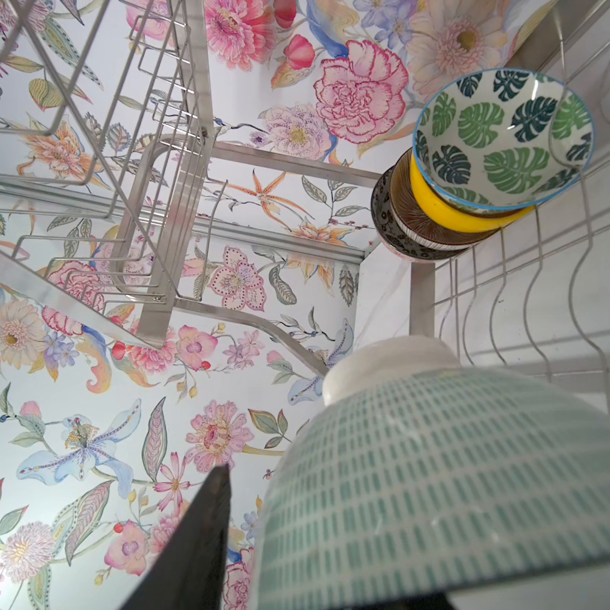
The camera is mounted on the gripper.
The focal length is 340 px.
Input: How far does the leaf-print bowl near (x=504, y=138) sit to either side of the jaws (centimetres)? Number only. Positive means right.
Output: 18.9
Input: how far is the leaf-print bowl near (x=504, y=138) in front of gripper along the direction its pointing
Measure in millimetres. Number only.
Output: 259
